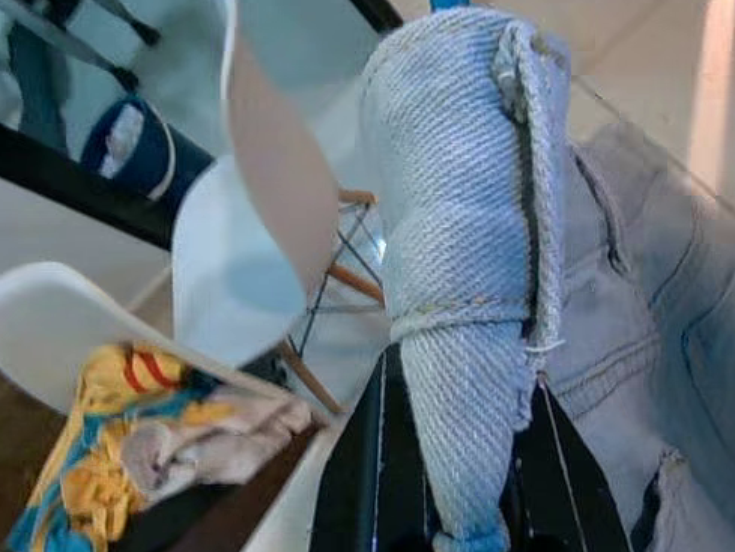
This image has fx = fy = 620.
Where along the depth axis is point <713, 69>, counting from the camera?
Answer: 104.2 centimetres
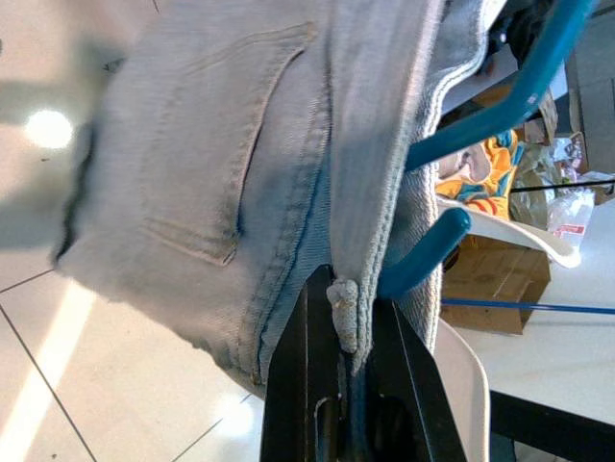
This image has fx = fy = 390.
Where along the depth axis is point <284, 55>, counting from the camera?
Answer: 15.3 centimetres
